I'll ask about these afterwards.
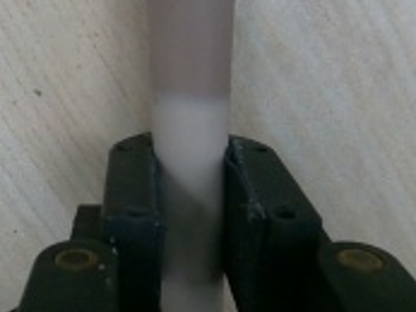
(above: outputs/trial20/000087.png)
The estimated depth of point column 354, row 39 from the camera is 12 centimetres.
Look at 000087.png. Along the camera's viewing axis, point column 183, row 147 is 8 centimetres out.
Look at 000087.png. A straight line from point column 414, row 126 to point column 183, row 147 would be 6 centimetres long.
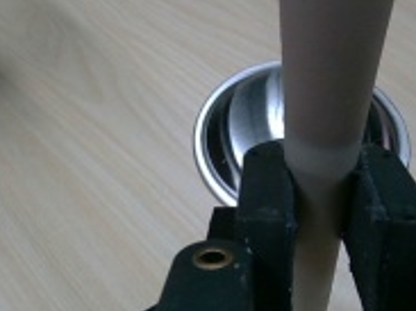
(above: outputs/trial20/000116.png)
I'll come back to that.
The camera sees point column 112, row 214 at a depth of 32 centimetres.
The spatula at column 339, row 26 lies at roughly 6 centimetres from the camera.
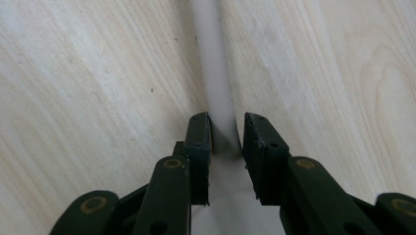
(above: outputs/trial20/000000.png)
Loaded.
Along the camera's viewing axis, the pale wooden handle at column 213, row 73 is 9 centimetres out.
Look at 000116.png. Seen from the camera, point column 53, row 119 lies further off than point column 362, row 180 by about 28 centimetres.
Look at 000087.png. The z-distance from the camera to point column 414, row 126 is 12 centimetres.
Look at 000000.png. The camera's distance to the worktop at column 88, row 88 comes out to 11 centimetres.
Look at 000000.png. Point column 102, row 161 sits 12 centimetres from the camera.
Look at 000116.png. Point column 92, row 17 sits 43 centimetres from the camera.
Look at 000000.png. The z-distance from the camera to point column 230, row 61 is 12 centimetres.
